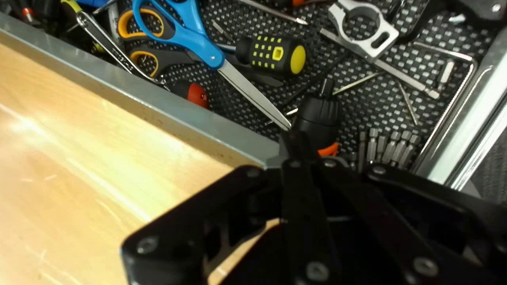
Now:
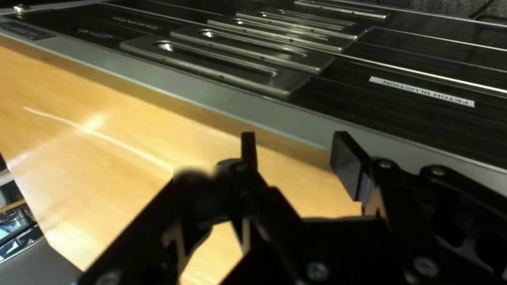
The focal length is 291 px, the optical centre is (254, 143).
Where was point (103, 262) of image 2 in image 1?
on the gripper
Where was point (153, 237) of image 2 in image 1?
on the gripper
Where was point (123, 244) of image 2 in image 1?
on the gripper
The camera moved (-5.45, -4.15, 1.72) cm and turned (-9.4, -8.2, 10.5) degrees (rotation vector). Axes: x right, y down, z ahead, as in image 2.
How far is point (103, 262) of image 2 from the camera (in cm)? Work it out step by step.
Same point in image 1: it moves with the camera, so can't triangulate
Depth by eye ≈ 7.7 cm
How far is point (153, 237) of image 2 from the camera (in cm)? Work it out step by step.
Same point in image 1: it moves with the camera, so can't triangulate
Depth by eye ≈ 8.6 cm
